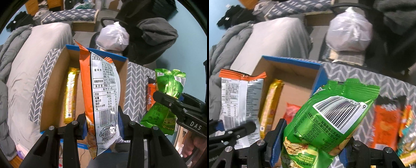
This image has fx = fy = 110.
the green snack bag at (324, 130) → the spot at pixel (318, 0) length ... 159 cm
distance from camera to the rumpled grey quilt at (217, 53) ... 90 cm
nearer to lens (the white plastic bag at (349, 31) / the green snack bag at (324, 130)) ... the green snack bag
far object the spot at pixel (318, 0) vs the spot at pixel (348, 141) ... the spot at pixel (318, 0)
